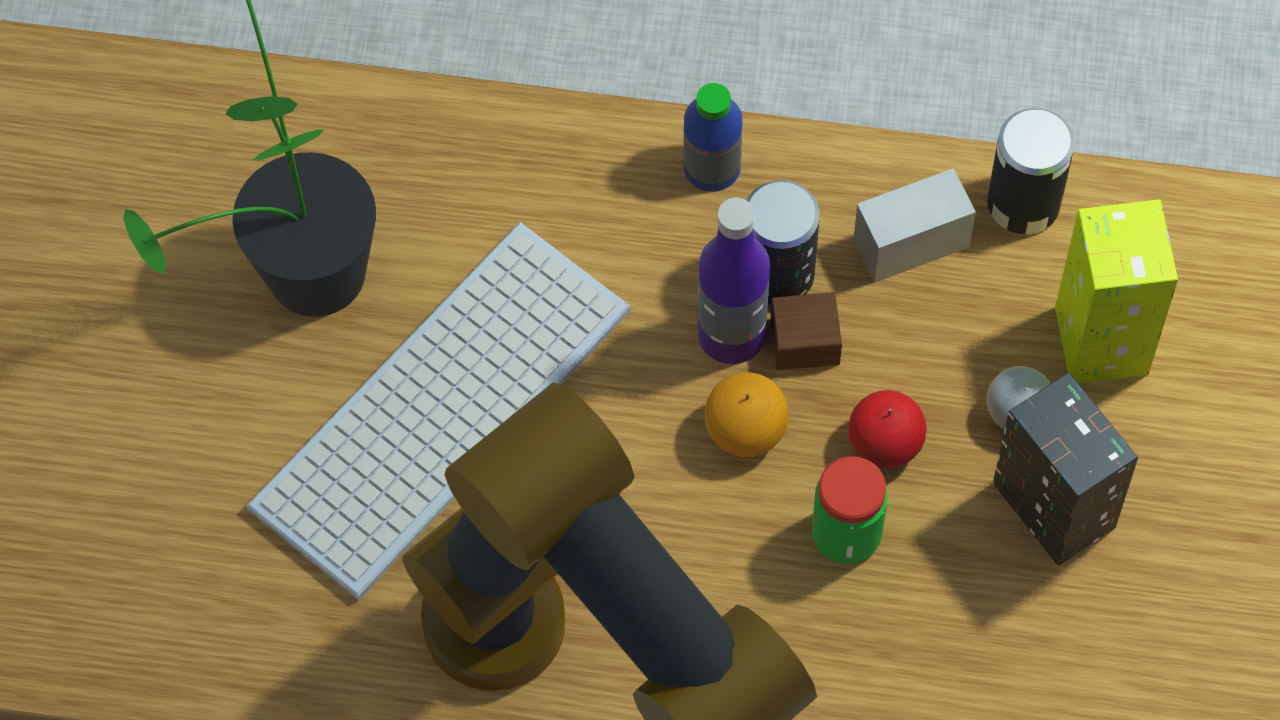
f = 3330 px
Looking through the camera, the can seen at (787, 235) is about two hundred eighty-five centimetres away.
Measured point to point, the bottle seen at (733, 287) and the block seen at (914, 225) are twenty centimetres apart.
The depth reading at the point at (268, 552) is two hundred eighty-seven centimetres.
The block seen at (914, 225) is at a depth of two hundred ninety-one centimetres.
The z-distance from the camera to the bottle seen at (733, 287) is two hundred eighty centimetres.
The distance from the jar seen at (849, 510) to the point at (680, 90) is one hundred fifteen centimetres.
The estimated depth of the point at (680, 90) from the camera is three hundred eighty-two centimetres.
